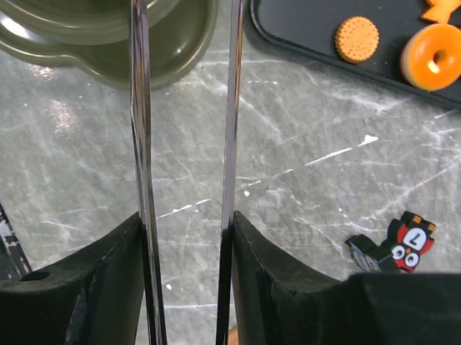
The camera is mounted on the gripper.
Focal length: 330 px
The tray near x=297, y=13 is located 30 cm from the end effector's fingertips.
